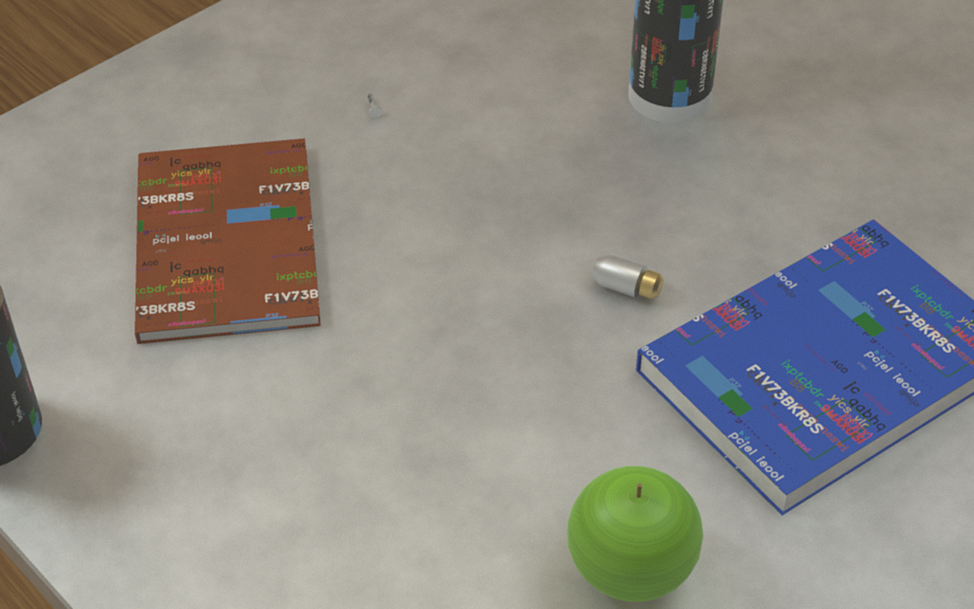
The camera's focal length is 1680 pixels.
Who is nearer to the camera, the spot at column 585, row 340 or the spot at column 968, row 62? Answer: the spot at column 585, row 340
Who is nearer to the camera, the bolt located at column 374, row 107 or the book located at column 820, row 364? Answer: the book
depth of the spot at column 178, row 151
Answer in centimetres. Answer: 121.1 cm
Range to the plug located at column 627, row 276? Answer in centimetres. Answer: 111.1 cm
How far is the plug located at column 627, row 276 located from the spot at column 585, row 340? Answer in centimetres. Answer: 5.2 cm
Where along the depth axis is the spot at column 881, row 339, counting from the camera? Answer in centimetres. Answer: 107.0 cm
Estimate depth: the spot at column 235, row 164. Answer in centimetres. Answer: 120.2 cm
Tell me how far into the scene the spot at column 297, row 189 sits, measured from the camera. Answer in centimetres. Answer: 118.3 cm
